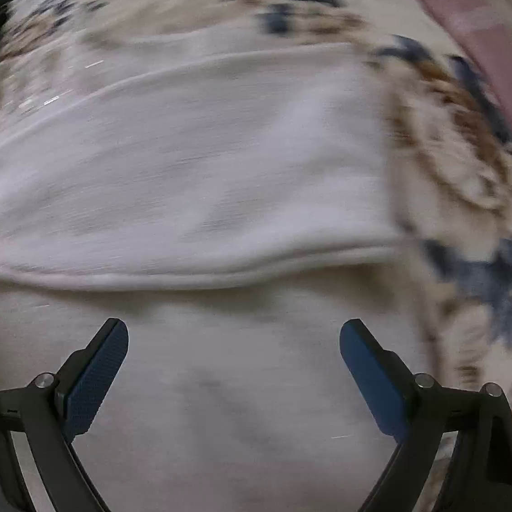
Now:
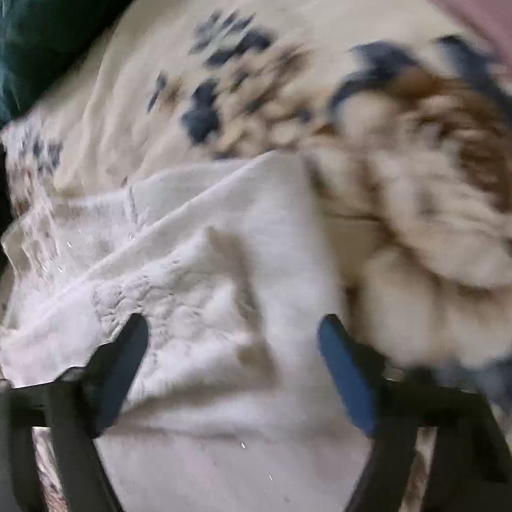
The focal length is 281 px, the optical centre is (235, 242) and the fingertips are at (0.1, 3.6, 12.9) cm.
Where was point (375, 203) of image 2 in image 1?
[401, 118]
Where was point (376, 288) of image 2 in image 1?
[403, 170]
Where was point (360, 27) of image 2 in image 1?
[401, 27]
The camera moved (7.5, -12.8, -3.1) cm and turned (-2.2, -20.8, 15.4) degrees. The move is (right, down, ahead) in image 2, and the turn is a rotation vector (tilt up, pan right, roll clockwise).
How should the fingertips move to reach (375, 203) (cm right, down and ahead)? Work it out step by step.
Match in image 1: (401, 118)
Lens distortion: too large to triangulate
Depth ≈ 15.8 cm
Right of the camera ≈ 8.8 cm
Down from the camera ≈ -2.4 cm
From the fingertips = (right, down, depth) - fingertips = (8.8, -2.4, 15.8) - (0.1, 3.6, 12.9) = (8.7, -6.0, 2.9) cm
If I closed now, would that point be between the fingertips? no
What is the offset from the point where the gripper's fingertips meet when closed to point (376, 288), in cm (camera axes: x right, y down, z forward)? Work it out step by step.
Match in image 1: (403, 170)
Lens distortion: too large to triangulate
Depth ≈ 15.6 cm
Right of the camera ≈ 8.8 cm
Down from the camera ≈ 2.9 cm
From the fingertips = (right, down, depth) - fingertips = (8.8, 2.9, 15.6) - (0.1, 3.6, 12.9) = (8.7, -0.7, 2.7) cm
If I closed now, would that point be between the fingertips? no
